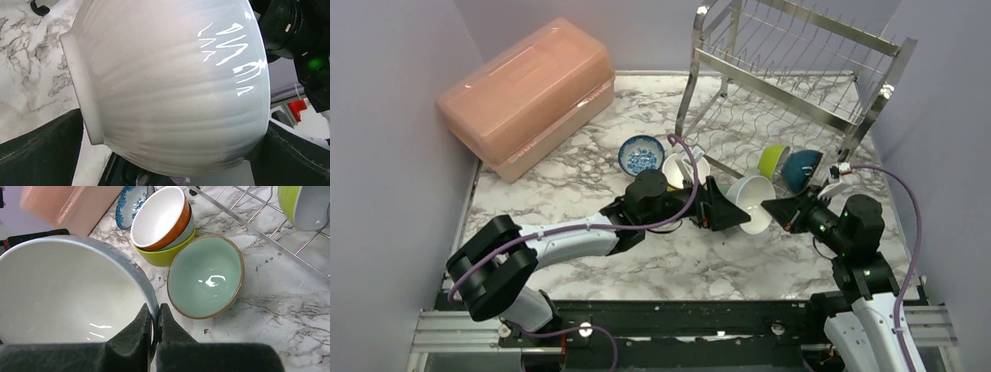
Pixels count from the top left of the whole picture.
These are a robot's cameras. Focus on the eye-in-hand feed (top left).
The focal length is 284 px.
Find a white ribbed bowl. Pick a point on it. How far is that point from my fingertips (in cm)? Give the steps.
Where the fingertips would meet: pixel (162, 117), depth ≈ 14.9 cm
White ribbed bowl: pixel (173, 56), depth ≈ 9.5 cm
Forward = object depth - fingertip depth = 9.5 - 14.9 = -5.4 cm
Right of the fingertips ≈ 0.6 cm
Down from the fingertips ≈ -2.7 cm
Distance = sqrt(forward^2 + right^2 + down^2) = sqrt((-5.4)^2 + 0.6^2 + (-2.7)^2) = 6.1 cm
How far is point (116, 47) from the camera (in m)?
0.10
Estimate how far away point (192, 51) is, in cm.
9.5
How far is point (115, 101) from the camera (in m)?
0.11
